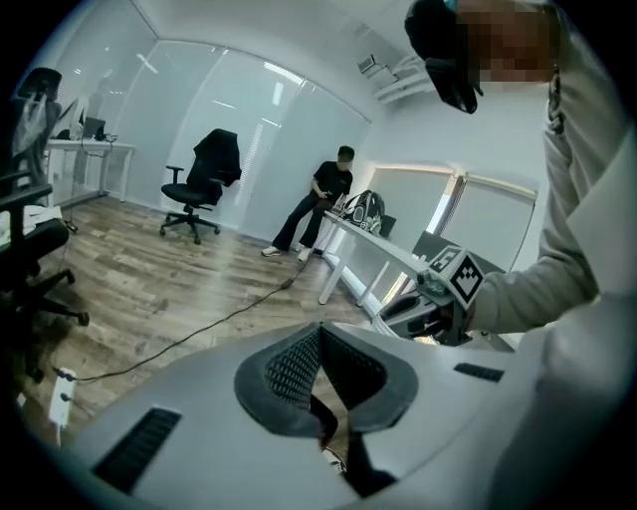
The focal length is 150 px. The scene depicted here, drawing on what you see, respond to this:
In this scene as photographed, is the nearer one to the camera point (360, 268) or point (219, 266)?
point (219, 266)

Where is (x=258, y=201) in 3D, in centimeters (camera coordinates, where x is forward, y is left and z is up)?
(181.8, 77.1, 65.5)

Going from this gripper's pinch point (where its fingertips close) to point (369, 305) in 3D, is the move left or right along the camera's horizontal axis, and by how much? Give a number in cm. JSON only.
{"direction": "right", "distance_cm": 55.0}

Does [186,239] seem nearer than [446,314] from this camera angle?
No

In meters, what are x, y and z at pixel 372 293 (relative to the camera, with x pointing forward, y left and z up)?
(1.730, -0.660, -0.496)

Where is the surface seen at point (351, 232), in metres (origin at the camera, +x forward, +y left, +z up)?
(1.144, -0.261, 0.154)

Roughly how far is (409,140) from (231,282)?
2.517 m

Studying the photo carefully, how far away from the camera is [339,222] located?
130.6cm

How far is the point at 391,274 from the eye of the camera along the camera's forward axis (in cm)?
157.0

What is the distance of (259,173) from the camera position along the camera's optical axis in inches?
65.87

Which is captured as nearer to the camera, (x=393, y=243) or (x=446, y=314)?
(x=446, y=314)

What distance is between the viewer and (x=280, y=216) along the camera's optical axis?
2.009 m

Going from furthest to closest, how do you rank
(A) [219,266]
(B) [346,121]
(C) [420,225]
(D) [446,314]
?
(B) [346,121], (C) [420,225], (A) [219,266], (D) [446,314]

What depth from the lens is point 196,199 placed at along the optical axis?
1066 mm

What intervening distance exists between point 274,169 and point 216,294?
156.4 cm

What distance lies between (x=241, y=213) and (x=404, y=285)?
209.9cm

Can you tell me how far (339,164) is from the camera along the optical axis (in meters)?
1.729

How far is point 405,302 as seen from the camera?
0.794 ft

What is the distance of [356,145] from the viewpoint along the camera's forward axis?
75.42 inches

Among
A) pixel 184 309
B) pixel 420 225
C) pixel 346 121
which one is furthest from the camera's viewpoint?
pixel 346 121

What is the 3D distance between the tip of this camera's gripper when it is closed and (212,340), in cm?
83.6

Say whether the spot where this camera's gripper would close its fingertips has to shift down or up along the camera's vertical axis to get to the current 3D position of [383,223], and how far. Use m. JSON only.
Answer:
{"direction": "up", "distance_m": 0.363}

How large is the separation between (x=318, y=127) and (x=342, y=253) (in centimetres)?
188.0

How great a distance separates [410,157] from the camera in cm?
146.6

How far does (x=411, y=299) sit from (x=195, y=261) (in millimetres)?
1415

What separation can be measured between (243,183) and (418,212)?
6.722 ft

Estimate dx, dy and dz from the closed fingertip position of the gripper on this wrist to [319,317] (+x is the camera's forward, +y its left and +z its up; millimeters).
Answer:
(1039, -7, -466)
